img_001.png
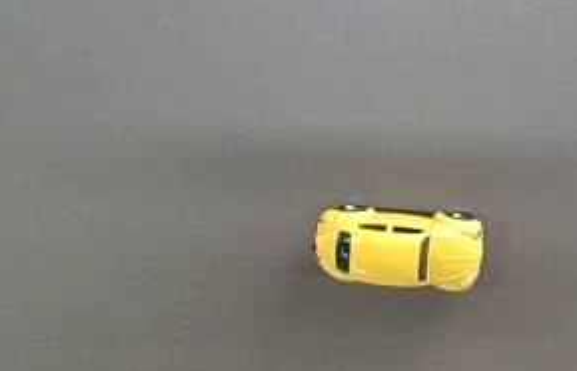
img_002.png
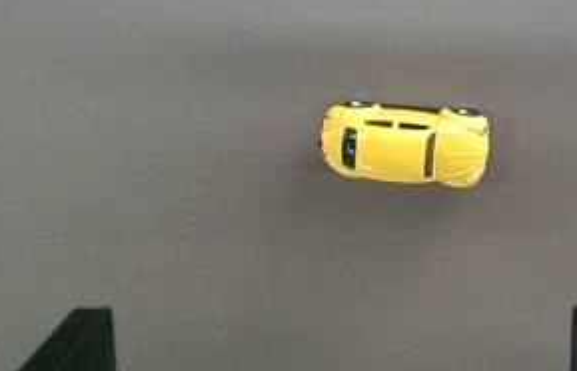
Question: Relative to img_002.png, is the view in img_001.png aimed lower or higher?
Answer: higher

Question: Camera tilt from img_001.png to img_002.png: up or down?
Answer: down

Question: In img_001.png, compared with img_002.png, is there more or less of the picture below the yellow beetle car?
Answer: less

